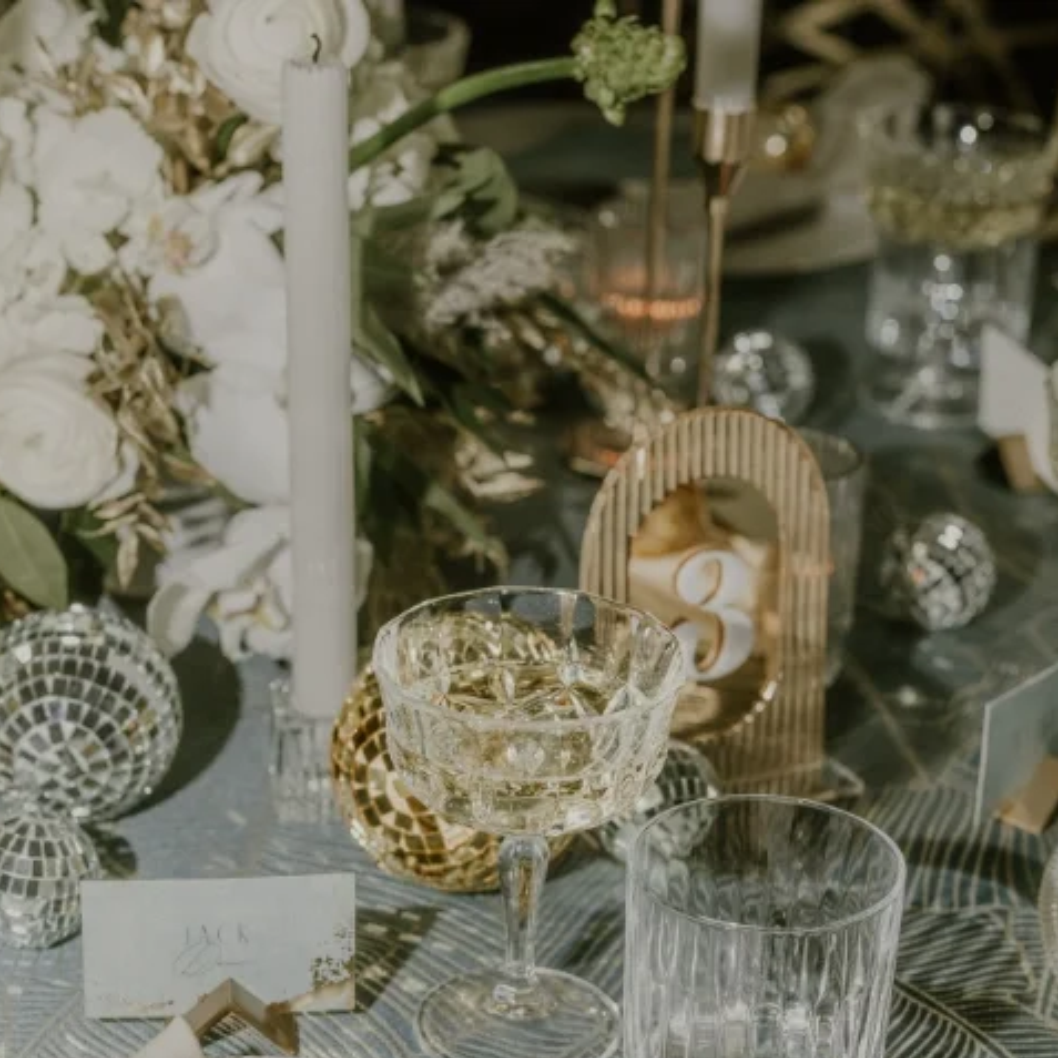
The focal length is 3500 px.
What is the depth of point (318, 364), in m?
1.14
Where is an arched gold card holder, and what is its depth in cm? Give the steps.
Location: (728, 582)
Edges: (684, 418), (781, 790)
Span in the image = √((781 − 684)² + (790 − 418)²) = 384 px
Actual span ≈ 13.4 cm
Distance = focal length × actual span ÷ span in the image = 3500 × 13.4 ÷ 384 = 122.1 cm
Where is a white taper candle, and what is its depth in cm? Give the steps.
Location: (318, 382)
Edges: (313, 63), (322, 715)
Span in the image = √((322 − 313)² + (715 − 63)²) = 652 px
Actual span ≈ 21.2 cm
Distance = focal length × actual span ÷ span in the image = 3500 × 21.2 ÷ 652 = 113.8 cm
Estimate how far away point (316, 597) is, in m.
1.17
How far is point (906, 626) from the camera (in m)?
1.41
